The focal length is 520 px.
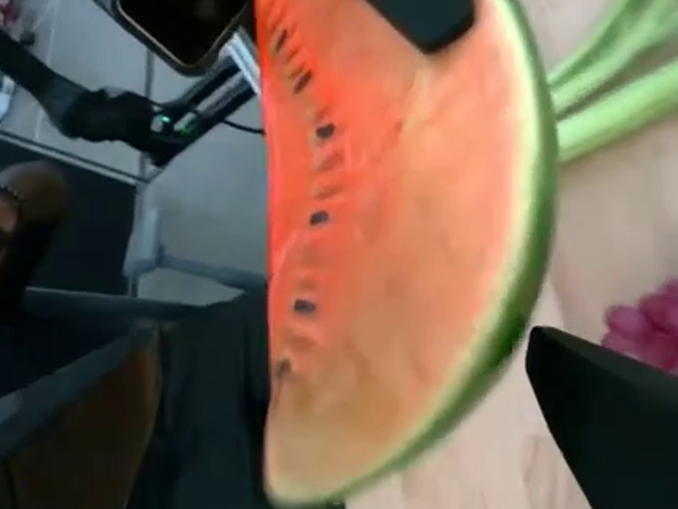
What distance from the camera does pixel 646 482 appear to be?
80 mm

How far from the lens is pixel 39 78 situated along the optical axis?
61.5 centimetres

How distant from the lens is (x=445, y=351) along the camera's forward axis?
0.293 feet

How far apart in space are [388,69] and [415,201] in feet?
0.094

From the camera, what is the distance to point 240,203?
1.816 meters

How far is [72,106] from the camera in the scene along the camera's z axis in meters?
0.588

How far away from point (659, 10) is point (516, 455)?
28.1 centimetres

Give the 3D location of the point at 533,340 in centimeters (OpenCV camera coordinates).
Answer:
(4.0, 1.8, 11.0)

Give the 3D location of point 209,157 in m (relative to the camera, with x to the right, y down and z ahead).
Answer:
(-0.510, -0.382, 2.009)

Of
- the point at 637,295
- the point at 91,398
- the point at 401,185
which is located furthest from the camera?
the point at 637,295

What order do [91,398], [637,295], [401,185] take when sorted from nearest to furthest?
1. [91,398]
2. [401,185]
3. [637,295]

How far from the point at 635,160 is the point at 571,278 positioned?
82 mm

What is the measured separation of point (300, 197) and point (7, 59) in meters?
0.680

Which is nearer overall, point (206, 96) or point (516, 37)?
point (516, 37)

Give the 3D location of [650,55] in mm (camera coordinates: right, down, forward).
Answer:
(187, -121, 325)

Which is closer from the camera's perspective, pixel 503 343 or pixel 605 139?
pixel 503 343

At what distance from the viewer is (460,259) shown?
3.55 inches

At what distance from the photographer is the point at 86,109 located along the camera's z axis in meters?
0.594

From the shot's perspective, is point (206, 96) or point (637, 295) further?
point (206, 96)

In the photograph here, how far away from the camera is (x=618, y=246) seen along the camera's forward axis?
1.070 ft

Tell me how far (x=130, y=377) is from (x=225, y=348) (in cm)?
72.1

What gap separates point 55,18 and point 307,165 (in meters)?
3.959

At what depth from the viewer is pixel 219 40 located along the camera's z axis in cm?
18.8
